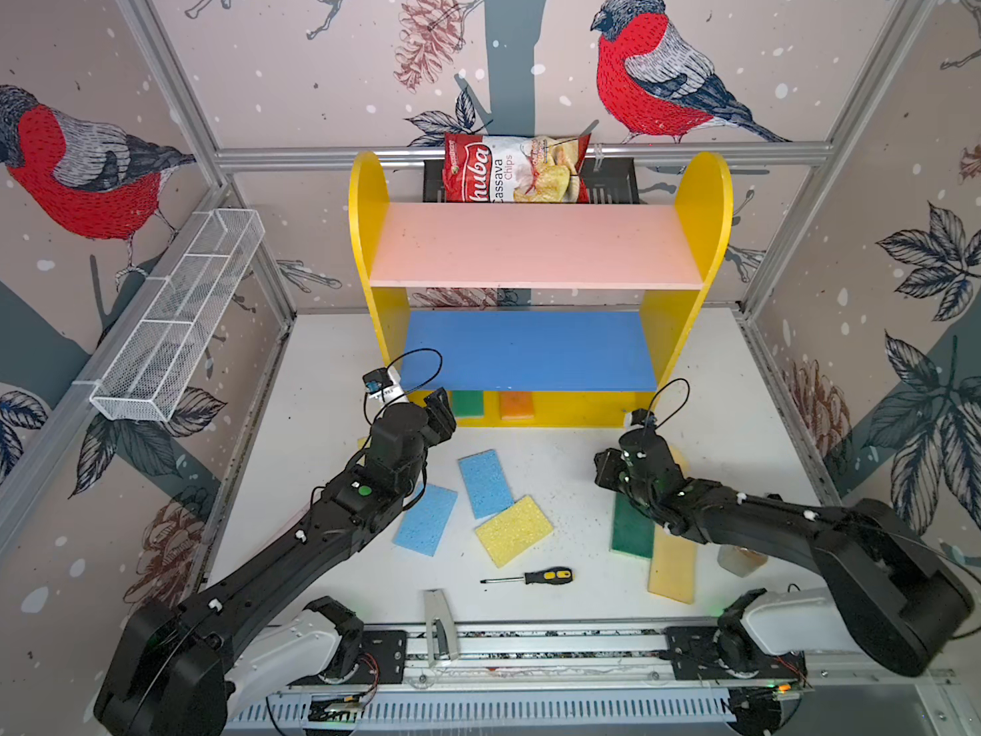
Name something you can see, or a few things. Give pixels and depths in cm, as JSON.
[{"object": "red cassava chips bag", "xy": [479, 169], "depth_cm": 88.3}, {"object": "white wire mesh basket", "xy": [152, 371], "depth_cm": 72.1}, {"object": "yellow cellulose sponge", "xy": [515, 528], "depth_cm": 87.0}, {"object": "grey metal bracket", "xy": [436, 606], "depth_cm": 77.7}, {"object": "black yellow screwdriver", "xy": [552, 575], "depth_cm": 81.0}]
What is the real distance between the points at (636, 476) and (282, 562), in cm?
48.7
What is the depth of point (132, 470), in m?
0.761
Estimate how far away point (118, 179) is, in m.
0.743
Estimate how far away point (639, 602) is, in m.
0.802
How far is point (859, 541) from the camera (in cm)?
48.9
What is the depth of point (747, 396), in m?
1.068
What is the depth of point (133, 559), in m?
0.765
